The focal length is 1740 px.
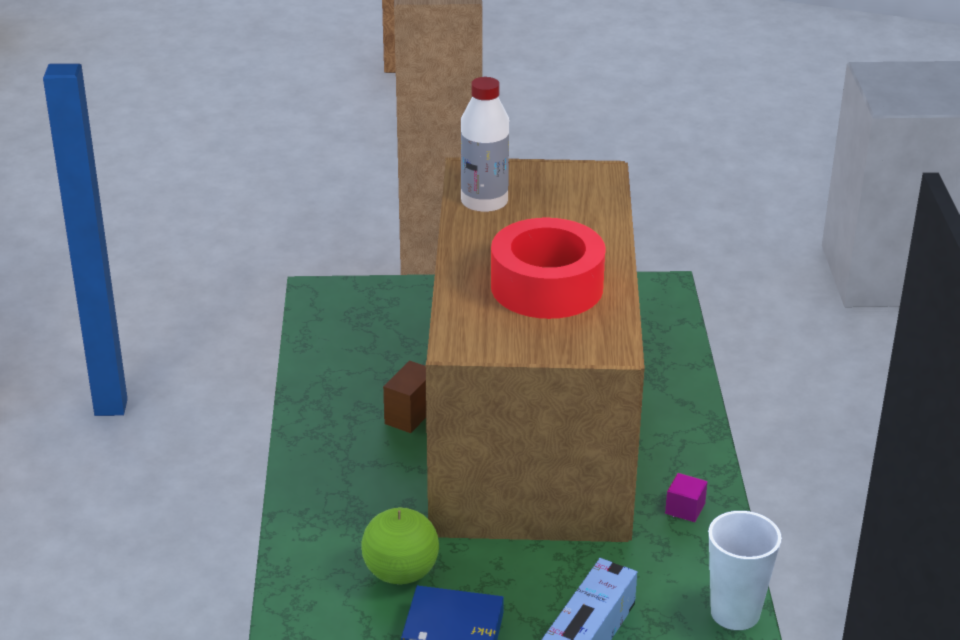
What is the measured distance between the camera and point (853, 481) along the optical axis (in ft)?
10.590

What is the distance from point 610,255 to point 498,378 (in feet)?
0.766

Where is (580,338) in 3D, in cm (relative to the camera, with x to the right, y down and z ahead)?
(9.9, 1.8, 170.3)

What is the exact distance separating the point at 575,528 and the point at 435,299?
275 mm

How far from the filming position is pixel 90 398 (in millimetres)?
3425

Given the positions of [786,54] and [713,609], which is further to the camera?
[786,54]

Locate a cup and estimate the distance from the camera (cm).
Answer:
(741,566), 162.3 cm

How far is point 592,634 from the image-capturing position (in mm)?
1613

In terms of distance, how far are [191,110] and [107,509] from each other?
1547 mm

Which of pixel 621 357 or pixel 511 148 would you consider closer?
pixel 621 357

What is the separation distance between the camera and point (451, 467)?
68.35 inches

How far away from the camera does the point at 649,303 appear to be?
214.7 cm

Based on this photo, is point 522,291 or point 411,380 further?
point 411,380

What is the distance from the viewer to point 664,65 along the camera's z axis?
465.0 cm

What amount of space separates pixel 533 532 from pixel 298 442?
0.301 meters

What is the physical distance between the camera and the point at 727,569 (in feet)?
5.358

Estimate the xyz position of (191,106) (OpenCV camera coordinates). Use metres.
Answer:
(-0.738, -0.547, 4.442)

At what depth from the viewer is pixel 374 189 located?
410.1cm
